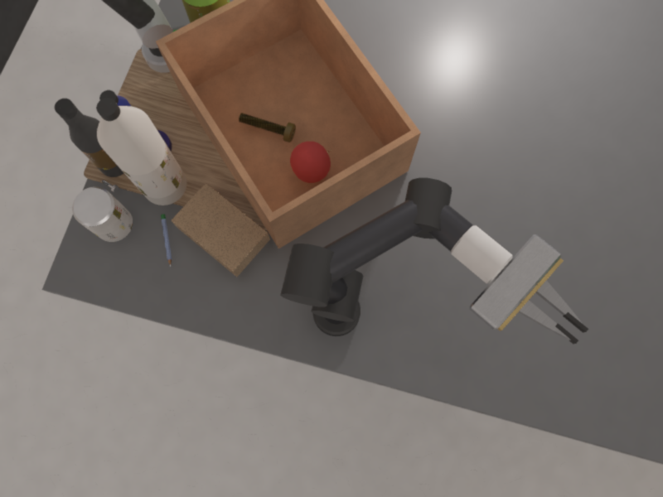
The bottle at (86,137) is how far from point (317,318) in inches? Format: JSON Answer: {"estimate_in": 20.1}
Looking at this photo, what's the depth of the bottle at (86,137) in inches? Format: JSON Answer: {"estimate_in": 40.0}
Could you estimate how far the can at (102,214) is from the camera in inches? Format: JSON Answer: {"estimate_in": 40.8}
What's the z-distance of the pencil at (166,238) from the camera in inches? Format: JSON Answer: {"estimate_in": 44.5}
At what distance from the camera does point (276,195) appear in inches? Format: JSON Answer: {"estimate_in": 45.5}
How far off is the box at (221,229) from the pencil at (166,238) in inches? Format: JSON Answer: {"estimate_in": 4.8}
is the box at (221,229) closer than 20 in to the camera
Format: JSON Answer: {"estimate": false}
